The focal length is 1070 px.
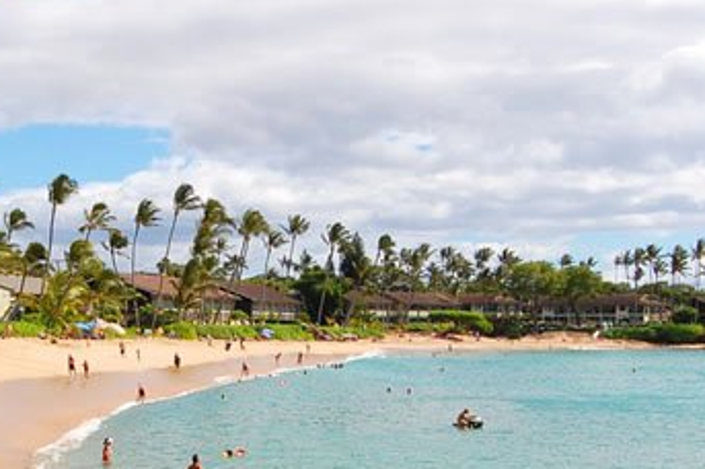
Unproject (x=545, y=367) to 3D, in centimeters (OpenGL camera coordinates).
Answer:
(1358, -974, -8035)

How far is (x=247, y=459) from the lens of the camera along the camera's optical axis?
25.7m

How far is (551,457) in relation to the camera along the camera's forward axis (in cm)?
2880

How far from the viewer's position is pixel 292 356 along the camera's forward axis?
78858mm

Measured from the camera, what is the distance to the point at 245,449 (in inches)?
1084

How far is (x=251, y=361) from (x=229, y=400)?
28195 mm

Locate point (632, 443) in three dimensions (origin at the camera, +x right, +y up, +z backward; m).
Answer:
(7.99, -6.18, -32.80)

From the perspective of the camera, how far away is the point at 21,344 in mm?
58766

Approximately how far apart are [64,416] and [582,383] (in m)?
36.2

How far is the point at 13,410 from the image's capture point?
33.3 meters

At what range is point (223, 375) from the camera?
58.3 m

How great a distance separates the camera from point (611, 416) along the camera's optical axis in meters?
41.5

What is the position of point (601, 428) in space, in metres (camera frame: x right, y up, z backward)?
(8.01, -6.49, -36.85)

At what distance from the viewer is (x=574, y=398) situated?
50632mm
